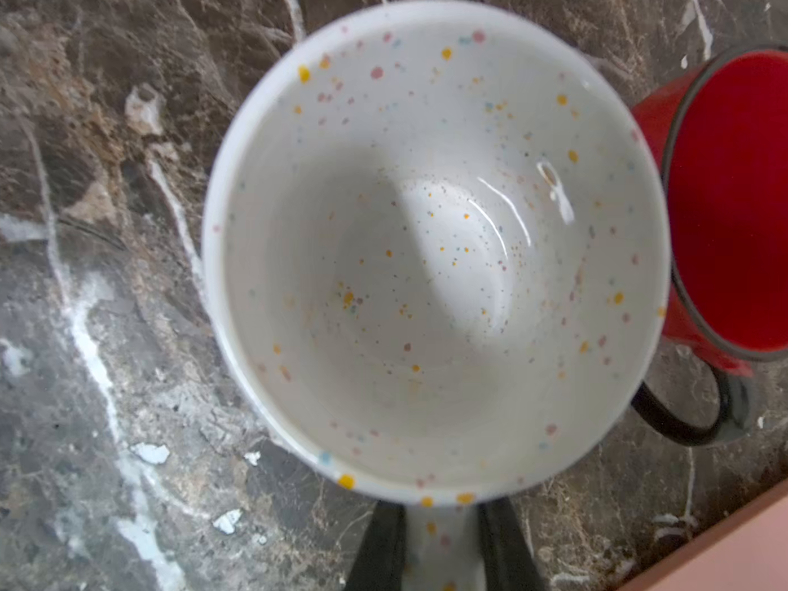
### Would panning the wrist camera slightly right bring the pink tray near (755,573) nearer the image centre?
yes

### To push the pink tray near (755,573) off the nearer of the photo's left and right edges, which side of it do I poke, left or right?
left

